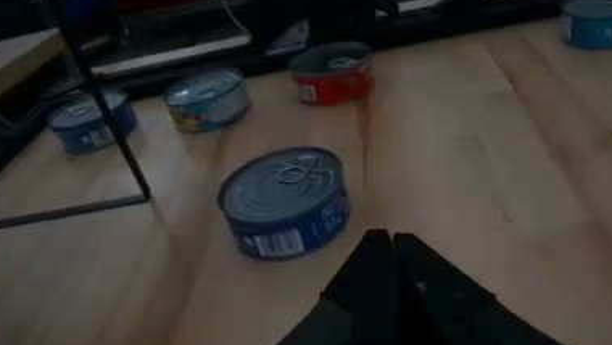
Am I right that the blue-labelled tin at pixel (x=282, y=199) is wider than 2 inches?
yes
